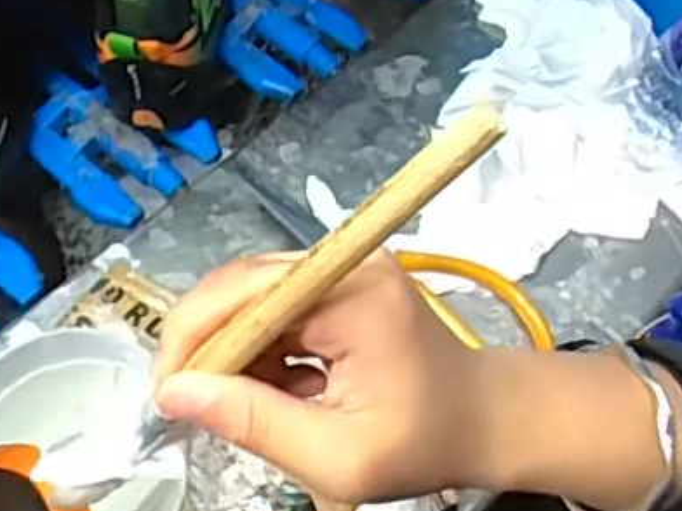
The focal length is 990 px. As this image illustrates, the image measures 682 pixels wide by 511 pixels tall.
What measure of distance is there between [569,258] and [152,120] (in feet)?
0.875

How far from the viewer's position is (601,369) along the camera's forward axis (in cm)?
32.8

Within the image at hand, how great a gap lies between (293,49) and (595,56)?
0.203 meters

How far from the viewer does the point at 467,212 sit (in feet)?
1.844

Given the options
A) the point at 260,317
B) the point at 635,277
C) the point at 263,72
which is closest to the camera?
the point at 260,317

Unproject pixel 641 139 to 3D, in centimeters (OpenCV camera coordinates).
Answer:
(17.7, -6.9, 58.7)

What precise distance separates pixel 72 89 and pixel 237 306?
0.418m

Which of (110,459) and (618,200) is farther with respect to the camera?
(618,200)

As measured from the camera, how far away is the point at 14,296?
1.858ft

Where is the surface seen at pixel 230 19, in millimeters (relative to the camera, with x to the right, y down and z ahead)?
(-78, -166, 684)

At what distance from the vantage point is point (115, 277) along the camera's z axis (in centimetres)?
52.7

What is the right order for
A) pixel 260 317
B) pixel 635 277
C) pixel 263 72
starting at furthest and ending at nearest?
pixel 263 72 → pixel 635 277 → pixel 260 317

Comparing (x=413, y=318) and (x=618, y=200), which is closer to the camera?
(x=413, y=318)

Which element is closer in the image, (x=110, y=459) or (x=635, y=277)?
(x=110, y=459)

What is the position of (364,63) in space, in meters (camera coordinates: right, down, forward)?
(0.015, -0.125, 0.637)

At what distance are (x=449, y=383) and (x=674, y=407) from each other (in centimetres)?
8.6

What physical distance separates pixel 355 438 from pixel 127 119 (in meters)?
0.409

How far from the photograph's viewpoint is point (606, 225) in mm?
580

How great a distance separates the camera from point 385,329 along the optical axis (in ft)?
0.858

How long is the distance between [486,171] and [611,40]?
132 mm

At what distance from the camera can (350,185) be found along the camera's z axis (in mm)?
580

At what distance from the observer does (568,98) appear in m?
0.592

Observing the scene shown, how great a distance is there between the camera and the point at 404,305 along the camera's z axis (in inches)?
10.44
